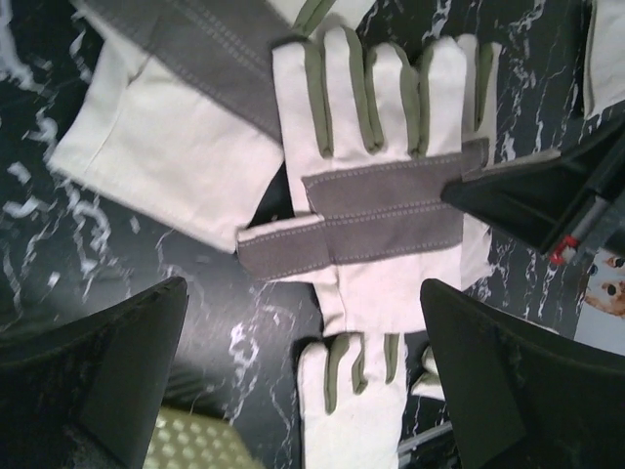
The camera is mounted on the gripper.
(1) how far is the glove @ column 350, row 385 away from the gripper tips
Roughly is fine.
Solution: 27 centimeters away.
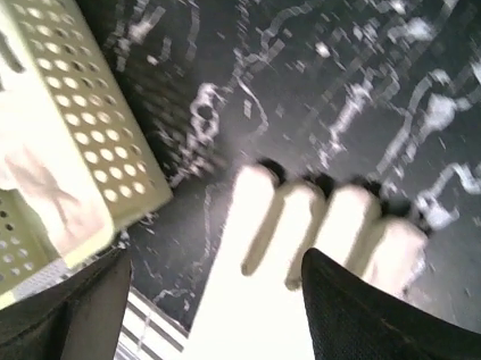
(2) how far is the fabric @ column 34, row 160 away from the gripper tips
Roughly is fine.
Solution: 32 centimeters away.
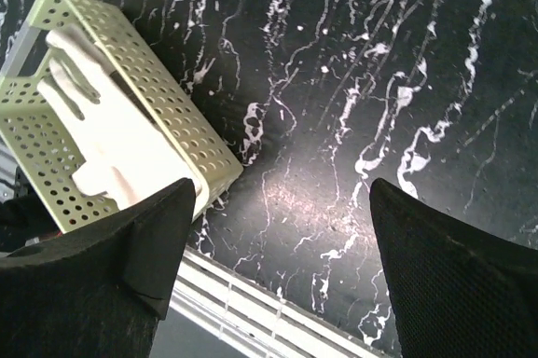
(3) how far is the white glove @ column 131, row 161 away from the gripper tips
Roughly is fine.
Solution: 32 centimeters away.
